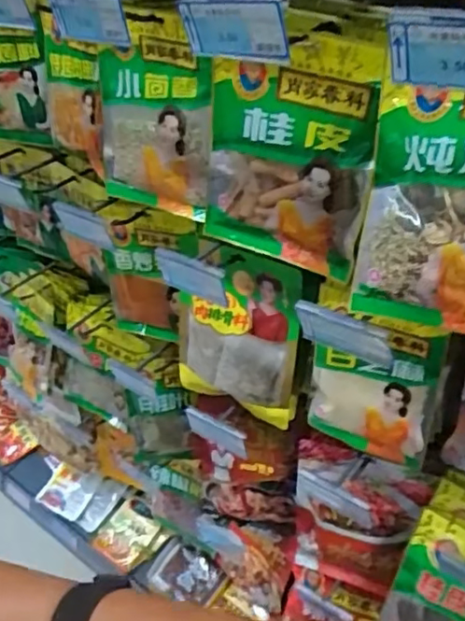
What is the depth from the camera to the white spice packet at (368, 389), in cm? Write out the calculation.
Edges: (310, 397), (440, 397)
Physical size parallel to the image plane ≈ 12.6 cm
Size in pixels = 440 - 310 = 130 px
Focal length ≈ 590 px
Distance = focal length * physical size / size in pixels = 590 * 12.6 / 130 = 57.2 cm
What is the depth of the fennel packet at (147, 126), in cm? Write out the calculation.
Edges: (169, 5), (168, 211)
Physical size parallel to the image plane ≈ 19.8 cm
Size in pixels = sqrt((169 - 168)^2 + (211 - 5)^2) = 206 px
Distance = focal length * physical size / size in pixels = 590 * 19.8 / 206 = 56.7 cm
